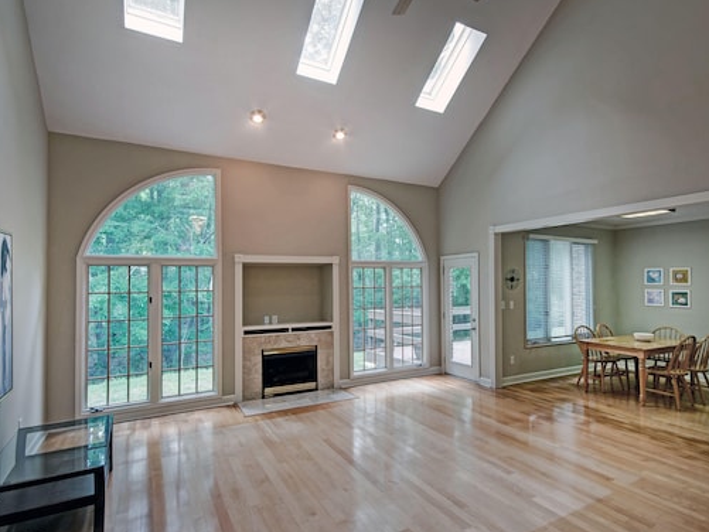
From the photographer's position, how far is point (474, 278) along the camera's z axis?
21.4 feet

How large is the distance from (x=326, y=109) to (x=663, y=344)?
553 centimetres

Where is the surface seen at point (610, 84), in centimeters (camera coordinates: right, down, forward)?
(285, -202, 453)

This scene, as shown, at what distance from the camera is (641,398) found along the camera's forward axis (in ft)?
17.1

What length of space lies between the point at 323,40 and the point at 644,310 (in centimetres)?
694

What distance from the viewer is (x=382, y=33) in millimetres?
4702

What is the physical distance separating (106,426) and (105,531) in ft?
3.74

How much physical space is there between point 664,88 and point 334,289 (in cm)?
462

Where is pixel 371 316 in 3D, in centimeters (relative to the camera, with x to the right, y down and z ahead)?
(29, 82, 676)

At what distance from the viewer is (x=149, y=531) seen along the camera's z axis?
110 inches

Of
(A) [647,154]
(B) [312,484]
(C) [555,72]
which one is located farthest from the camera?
(C) [555,72]

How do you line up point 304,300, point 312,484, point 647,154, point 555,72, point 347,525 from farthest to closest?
point 304,300 → point 555,72 → point 647,154 → point 312,484 → point 347,525

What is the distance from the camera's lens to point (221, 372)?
18.5ft

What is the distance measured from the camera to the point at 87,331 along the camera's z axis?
195 inches

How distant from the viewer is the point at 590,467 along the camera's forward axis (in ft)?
11.3

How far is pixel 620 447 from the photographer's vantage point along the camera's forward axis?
385cm

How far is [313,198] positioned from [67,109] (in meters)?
3.03

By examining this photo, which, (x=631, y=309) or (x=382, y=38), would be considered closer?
(x=382, y=38)

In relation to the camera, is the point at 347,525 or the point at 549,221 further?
the point at 549,221

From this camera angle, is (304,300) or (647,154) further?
(304,300)

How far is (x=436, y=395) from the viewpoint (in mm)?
5845

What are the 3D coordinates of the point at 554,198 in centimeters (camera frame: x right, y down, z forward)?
(256, -86, 524)

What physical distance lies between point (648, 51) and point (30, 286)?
258 inches
